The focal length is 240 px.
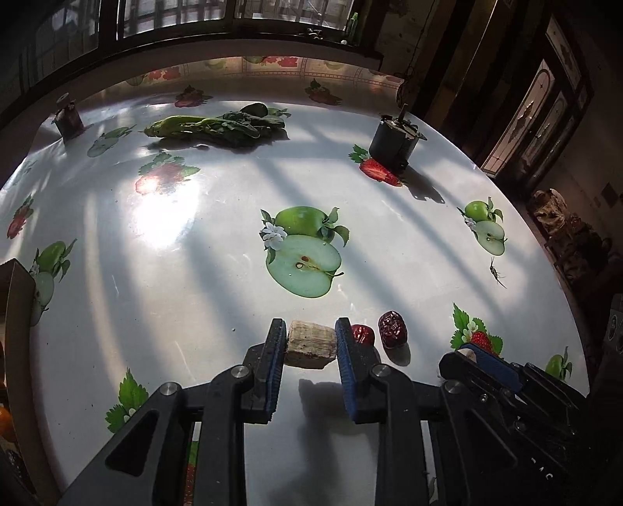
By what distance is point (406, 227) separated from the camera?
0.762 ft

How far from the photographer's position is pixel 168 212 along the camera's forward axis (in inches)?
7.21

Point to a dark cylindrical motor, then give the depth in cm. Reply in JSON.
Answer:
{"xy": [393, 142], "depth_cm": 26.7}

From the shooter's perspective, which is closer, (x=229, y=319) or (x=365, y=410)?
(x=365, y=410)

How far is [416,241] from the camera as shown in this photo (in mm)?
223

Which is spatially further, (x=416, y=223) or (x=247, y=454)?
(x=416, y=223)

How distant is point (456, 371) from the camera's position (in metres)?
0.113

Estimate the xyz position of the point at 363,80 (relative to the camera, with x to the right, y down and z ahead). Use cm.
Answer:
(11.8, -40.7, 41.4)

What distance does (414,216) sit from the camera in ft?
0.807

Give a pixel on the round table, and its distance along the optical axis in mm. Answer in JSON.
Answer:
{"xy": [195, 273], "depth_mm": 159}

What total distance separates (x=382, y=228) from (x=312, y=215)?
6.9 centimetres

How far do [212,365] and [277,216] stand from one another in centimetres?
13.2

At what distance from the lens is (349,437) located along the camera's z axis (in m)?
0.119

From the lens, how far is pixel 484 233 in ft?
0.857

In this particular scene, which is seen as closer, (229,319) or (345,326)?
(345,326)

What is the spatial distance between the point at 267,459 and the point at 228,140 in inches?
12.61

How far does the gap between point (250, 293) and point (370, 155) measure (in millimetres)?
256

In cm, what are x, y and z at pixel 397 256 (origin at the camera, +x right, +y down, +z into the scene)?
(7.8, -0.5, 20.6)

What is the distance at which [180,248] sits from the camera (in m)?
0.167
